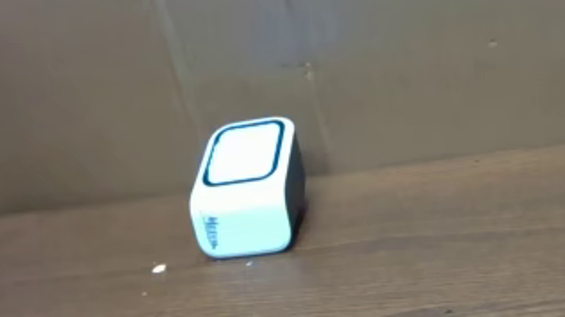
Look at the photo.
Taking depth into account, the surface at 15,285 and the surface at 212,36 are 32 centimetres apart.
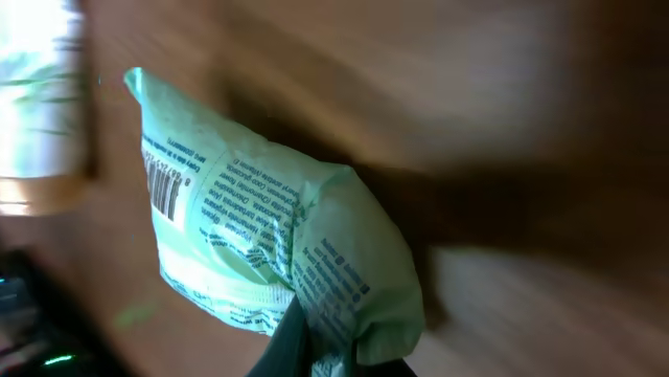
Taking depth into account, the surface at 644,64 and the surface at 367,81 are 6 centimetres apart.
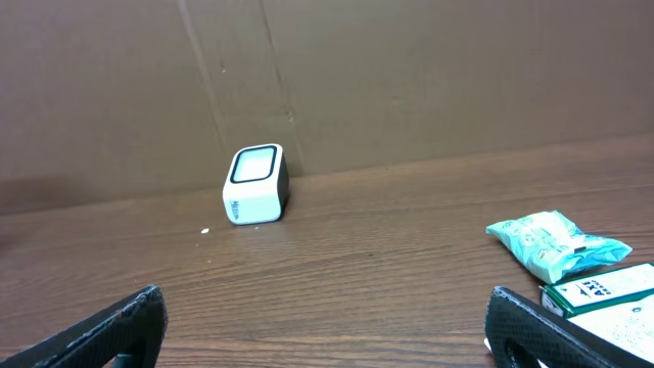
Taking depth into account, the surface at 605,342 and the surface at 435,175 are 51 centimetres apart.
